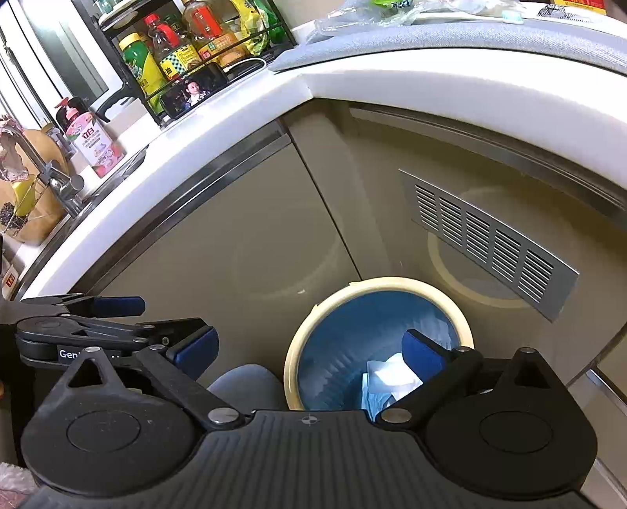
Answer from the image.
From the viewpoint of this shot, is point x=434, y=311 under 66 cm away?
Yes.

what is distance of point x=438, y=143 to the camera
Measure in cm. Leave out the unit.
23.0

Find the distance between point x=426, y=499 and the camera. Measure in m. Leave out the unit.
0.033

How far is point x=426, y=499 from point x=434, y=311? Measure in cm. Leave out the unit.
43.4

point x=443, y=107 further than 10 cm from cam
Yes.

